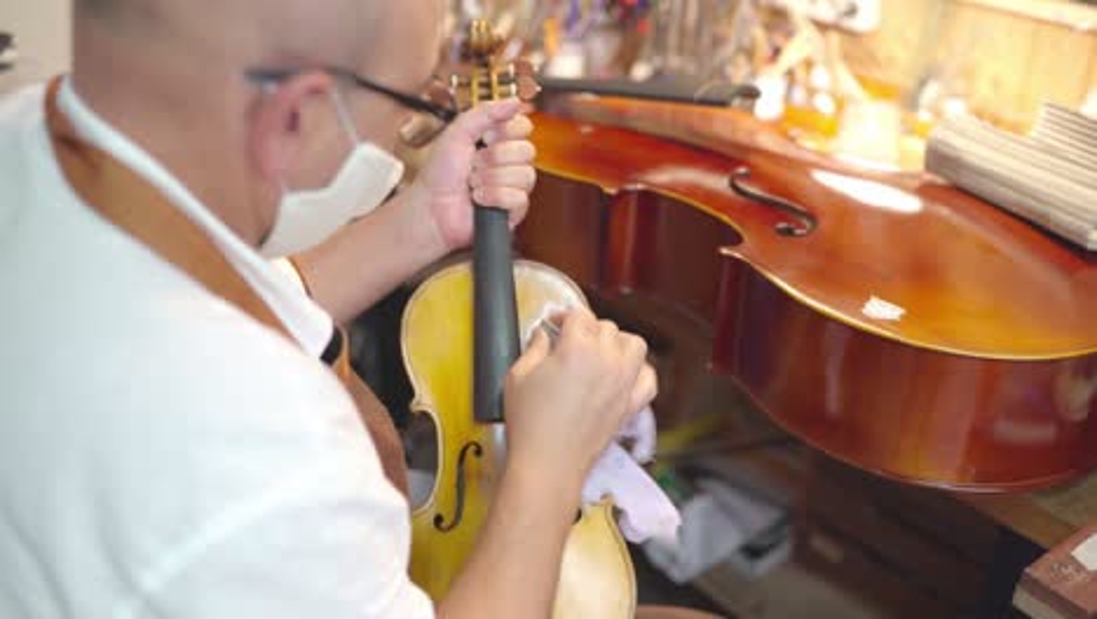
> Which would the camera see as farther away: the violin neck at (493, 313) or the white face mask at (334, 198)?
The violin neck.
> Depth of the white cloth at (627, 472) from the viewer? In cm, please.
119.2 cm.
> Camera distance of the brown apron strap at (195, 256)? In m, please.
0.935 m.
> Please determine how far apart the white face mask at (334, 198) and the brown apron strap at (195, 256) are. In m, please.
0.108 m.
